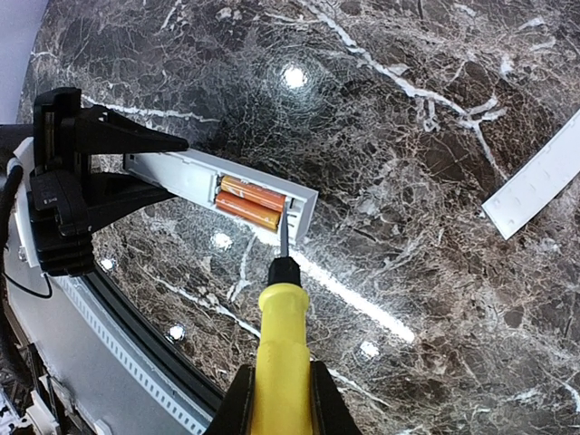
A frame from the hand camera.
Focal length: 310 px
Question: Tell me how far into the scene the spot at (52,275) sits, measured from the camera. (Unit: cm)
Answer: About 10.2 centimeters.

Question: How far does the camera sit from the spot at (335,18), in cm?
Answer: About 19.0 centimeters.

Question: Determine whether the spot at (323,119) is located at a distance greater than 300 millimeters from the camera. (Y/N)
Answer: N.

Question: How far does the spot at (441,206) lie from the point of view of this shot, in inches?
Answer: About 7.2 inches.

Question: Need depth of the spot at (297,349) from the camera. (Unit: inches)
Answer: About 3.5 inches.

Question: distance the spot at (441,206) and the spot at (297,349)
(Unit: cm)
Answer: About 14.4 centimeters.

